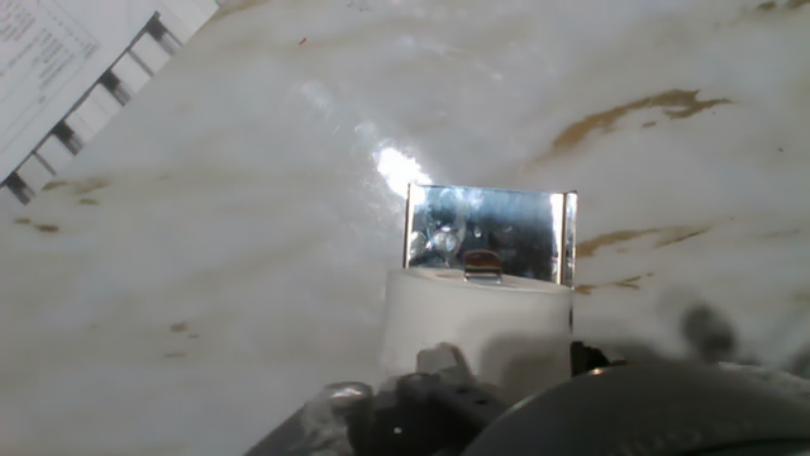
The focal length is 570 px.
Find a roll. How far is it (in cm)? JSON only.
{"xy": [501, 321], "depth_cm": 23.6}
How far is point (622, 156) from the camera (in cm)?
35.2
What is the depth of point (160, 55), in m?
0.37
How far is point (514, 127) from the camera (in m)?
0.36
